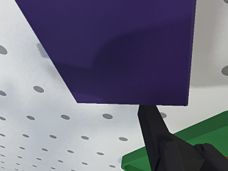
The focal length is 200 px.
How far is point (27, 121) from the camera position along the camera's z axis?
0.24 meters

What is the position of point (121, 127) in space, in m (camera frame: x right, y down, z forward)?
(0.007, 0.042, 0.208)

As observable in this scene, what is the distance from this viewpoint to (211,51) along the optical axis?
11.7cm

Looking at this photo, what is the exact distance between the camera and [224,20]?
0.10 m

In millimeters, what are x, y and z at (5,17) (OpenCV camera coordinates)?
(-67, -41, 119)

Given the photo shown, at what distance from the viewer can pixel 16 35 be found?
12.9 centimetres

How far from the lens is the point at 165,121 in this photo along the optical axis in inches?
7.23

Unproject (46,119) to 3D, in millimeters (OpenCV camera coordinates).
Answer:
(-76, 39, 226)

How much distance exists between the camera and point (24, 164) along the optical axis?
0.43 metres

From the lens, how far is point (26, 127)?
0.843 ft

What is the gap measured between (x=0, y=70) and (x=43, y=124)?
9.4 centimetres

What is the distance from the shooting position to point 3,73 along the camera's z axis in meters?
0.17

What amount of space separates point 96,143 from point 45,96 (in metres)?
0.10

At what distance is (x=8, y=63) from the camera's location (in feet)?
0.51
